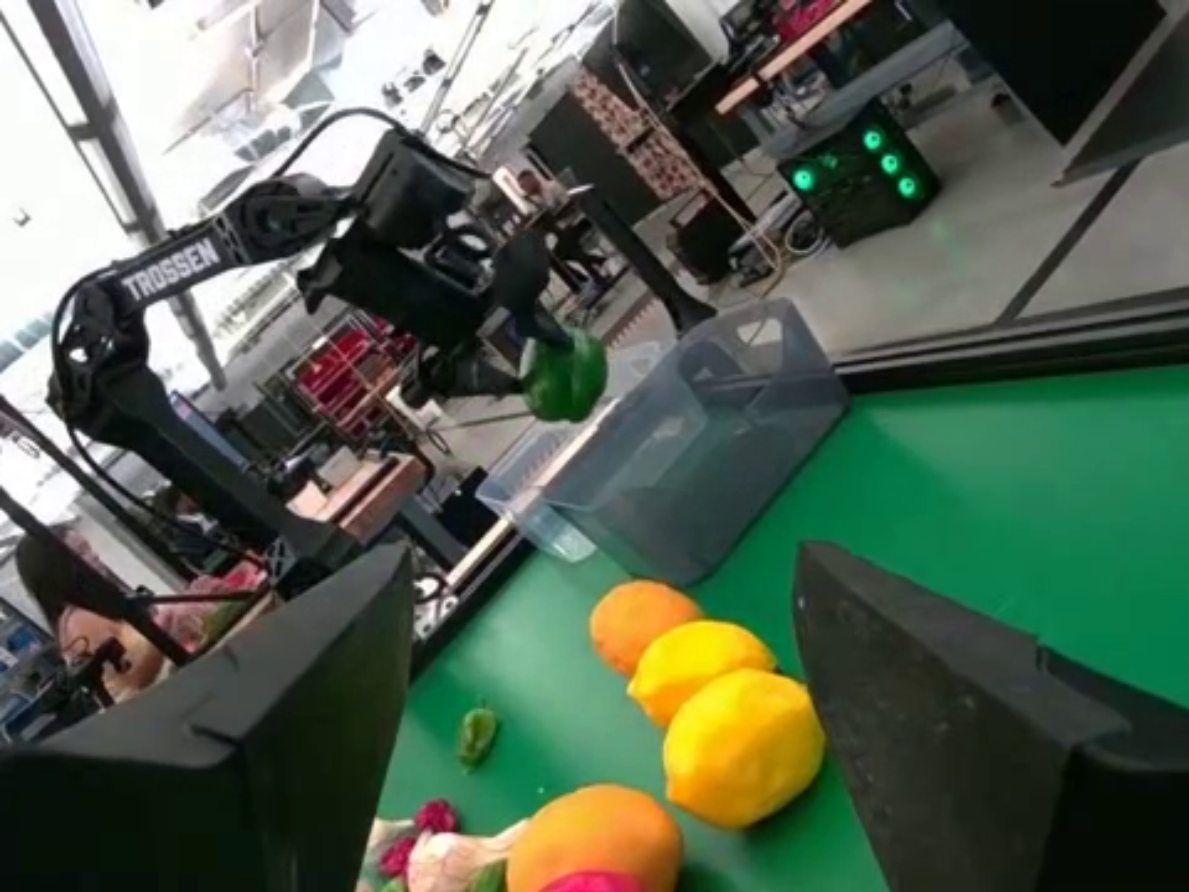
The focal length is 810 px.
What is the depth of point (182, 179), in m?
4.417
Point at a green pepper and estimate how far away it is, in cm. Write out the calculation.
Pixel: (476, 729)
Edge pixels: (463, 767), (486, 709)
Apparent size = √((486 − 463)² + (767 − 709)²) = 62 px
Physical size ≈ 4.0 cm
Depth = focal length × physical size / apparent size = 810 × 4.0 / 62 = 52.3 cm
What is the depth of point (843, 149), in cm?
320.3
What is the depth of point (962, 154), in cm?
333.9
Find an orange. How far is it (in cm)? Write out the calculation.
Pixel: (642, 608)
Edge pixels: (598, 651), (673, 589)
Apparent size = √((673 − 598)² + (651 − 589)²) = 97 px
Physical size ≈ 5.4 cm
Depth = focal length × physical size / apparent size = 810 × 5.4 / 97 = 45.1 cm
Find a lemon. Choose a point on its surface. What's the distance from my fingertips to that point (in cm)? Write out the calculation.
Where the fingertips would meet: pixel (609, 581), depth ≈ 10.9 cm
Lemon: pixel (702, 647), depth ≈ 37.8 cm
Forward = object depth − fingertip depth = 37.8 − 10.9 = 26.9 cm
Right of the fingertips ≈ 7.0 cm
Down from the fingertips ≈ 7.7 cm
Distance = √(forward² + right² + down²) = √(26.9² + 7.0² + 7.7²) = 28.8 cm
